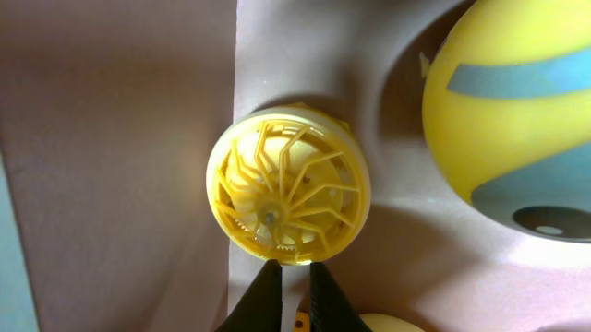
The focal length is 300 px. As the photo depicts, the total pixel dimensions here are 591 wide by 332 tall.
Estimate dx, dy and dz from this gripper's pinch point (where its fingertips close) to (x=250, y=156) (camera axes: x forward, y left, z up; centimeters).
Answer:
(0.3, 1.4, 3.7)

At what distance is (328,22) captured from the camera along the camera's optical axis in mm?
97

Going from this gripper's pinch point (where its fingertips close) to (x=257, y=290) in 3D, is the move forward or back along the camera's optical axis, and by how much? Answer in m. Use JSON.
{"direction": "back", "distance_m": 0.024}

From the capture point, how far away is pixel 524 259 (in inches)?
4.17

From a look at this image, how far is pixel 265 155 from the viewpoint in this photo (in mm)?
97

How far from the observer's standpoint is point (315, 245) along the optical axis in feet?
0.341

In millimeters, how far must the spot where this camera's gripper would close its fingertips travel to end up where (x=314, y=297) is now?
23

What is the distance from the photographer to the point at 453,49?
0.220ft

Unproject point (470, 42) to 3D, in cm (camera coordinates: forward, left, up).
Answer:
(6.3, -3.7, 2.6)

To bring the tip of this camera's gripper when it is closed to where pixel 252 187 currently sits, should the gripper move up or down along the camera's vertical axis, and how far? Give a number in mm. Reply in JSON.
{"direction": "up", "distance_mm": 27}

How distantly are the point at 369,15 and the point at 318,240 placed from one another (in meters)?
0.075

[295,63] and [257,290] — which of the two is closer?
[257,290]

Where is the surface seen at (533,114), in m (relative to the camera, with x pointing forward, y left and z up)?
(0.053, -0.042, 0.009)

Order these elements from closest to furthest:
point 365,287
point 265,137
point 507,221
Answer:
point 507,221
point 265,137
point 365,287

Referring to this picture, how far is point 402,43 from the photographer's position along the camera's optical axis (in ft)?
0.305

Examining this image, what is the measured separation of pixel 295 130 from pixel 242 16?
4.6cm

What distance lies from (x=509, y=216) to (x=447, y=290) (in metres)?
0.064

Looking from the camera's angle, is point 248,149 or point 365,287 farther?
point 365,287

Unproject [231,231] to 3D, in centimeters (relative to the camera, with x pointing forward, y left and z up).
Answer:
(10.4, 2.3, -2.2)

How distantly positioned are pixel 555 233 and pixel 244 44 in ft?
0.337

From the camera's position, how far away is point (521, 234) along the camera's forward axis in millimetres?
104

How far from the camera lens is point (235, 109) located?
11.4cm

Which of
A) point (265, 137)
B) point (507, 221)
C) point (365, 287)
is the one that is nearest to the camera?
point (507, 221)

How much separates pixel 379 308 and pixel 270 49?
0.112 metres

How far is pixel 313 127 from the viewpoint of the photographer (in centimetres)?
9.2

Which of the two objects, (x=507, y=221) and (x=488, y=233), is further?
(x=488, y=233)

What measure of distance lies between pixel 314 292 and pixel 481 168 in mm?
48
